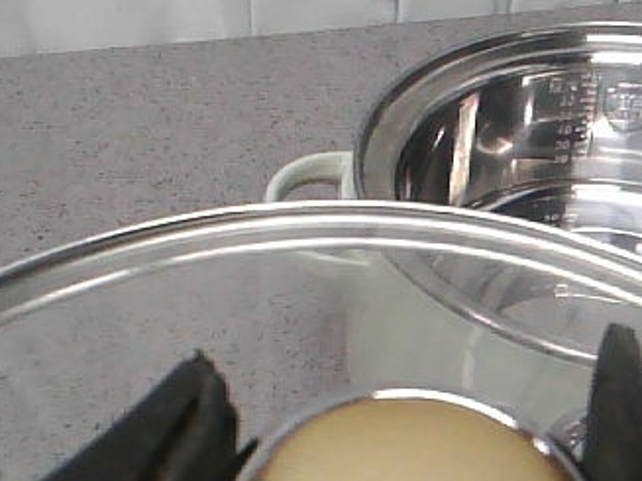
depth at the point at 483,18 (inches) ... 30.2
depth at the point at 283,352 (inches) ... 18.4
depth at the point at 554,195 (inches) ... 19.2
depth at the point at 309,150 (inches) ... 25.1
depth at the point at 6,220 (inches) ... 23.4
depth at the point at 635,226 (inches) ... 19.0
